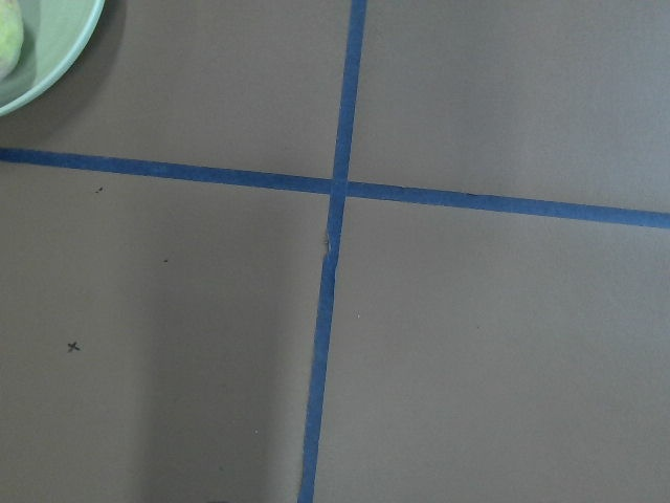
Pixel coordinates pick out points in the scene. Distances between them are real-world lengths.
Question: distance from pixel 284,119 to pixel 406,201? Tell me briefly.
Answer: Looks like 3.8 inches.

Question: Where along the depth axis is pixel 438,177, counting from the camera? Tell me briefly.
Answer: Roughly 12.6 inches.

Question: So how far is pixel 136,405 from pixel 438,177? Tell me briefly.
Answer: Roughly 9.9 inches.

Question: What's the camera's distance to pixel 165,450? Tell me briefly.
Answer: The camera is 12.8 inches from pixel 165,450.

Question: what is distance of pixel 136,405 to the camera
Tell me briefly.
Answer: About 12.8 inches from the camera.

Question: Give me the range from the camera to pixel 138,112. Tell me briefly.
Answer: Maybe 12.7 inches.

Question: How far are pixel 612,477 and pixel 138,112 from each other? Tell me briefly.
Answer: It's about 15.7 inches.

Question: From this vantage point, how far off is pixel 406,201? Tell me briefly.
Answer: Approximately 12.6 inches.

